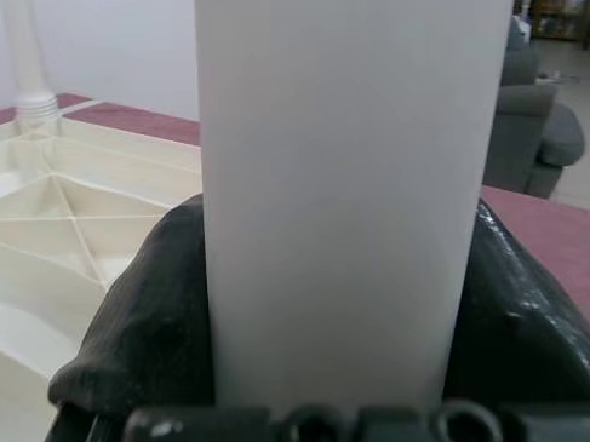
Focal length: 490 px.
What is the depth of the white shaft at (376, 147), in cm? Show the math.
Real size ≈ 3.3 cm
Edge pixels: (202, 147), (486, 147)
Size in pixels = 486 − 202 = 284 px
Depth = focal length × real size / size in pixels = 490 × 3.3 / 284 = 5.7 cm
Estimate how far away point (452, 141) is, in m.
0.054
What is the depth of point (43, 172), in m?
0.515
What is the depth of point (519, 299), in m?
0.057
